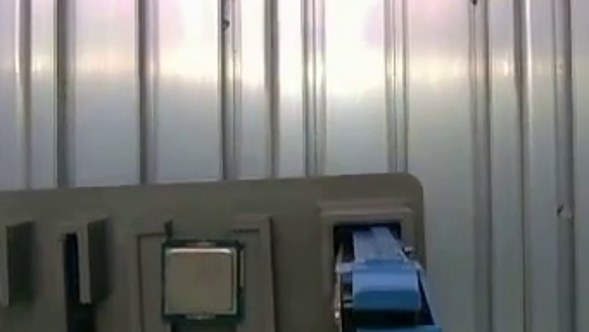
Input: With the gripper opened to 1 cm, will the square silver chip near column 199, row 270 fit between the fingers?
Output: No
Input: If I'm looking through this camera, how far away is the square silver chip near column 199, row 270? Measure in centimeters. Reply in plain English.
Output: That's 30.5 cm.
